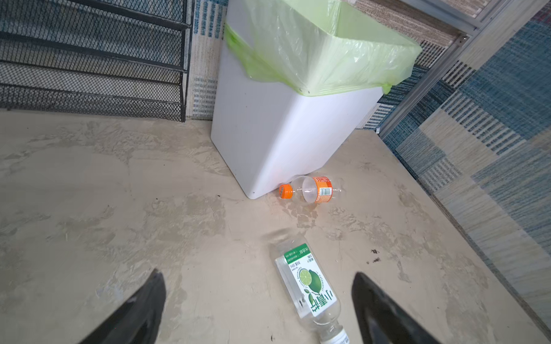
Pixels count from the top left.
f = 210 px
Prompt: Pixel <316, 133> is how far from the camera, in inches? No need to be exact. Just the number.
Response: 15

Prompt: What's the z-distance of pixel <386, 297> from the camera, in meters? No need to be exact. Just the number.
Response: 0.08

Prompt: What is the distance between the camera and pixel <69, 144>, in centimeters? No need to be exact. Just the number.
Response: 36

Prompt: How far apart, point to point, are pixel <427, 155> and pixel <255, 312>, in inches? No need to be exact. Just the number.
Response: 30

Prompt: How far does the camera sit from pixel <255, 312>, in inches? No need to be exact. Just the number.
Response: 13

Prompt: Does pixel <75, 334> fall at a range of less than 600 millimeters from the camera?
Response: Yes.

